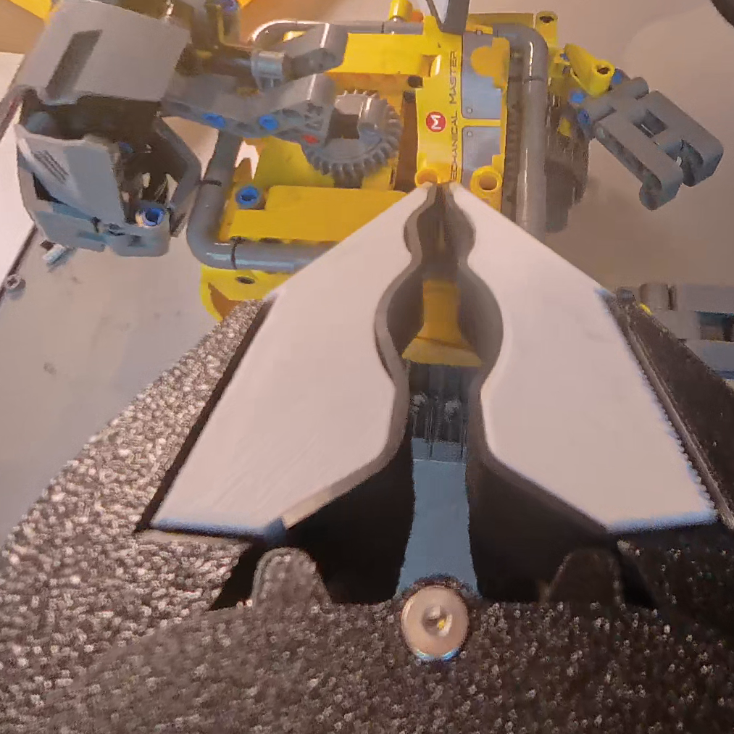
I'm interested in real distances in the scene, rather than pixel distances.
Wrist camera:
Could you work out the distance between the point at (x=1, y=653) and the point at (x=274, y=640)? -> About 1.0 inches apart.
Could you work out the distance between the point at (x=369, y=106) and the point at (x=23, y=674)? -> About 5.3 inches apart.
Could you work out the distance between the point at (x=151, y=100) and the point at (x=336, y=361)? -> About 3.0 inches apart.
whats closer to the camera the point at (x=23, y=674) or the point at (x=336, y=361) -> That would be the point at (x=23, y=674).
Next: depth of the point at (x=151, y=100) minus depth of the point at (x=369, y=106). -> -1.1 inches.
